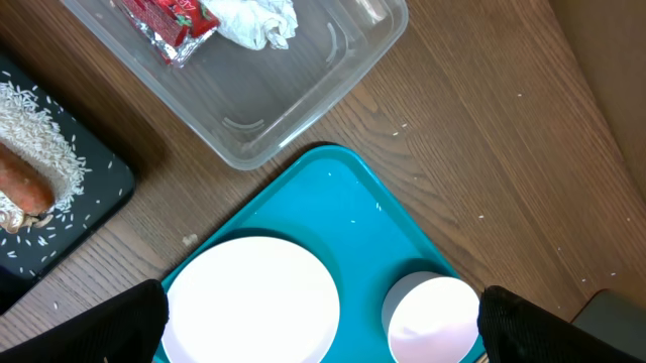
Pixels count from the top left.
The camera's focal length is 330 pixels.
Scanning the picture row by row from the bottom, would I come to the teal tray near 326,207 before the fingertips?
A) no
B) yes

A

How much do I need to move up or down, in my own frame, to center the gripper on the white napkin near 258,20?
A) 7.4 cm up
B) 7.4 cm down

A

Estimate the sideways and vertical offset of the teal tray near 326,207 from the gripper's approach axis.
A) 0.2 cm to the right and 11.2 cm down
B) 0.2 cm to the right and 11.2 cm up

A

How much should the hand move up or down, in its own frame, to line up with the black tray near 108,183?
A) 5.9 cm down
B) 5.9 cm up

A

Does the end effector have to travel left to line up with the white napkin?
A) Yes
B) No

A

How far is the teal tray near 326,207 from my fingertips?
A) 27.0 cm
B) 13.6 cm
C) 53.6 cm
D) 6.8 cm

A

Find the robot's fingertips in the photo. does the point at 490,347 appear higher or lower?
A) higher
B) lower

B

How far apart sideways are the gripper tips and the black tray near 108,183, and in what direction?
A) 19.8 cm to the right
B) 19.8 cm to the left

B

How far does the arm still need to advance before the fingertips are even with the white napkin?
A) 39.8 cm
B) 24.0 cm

B

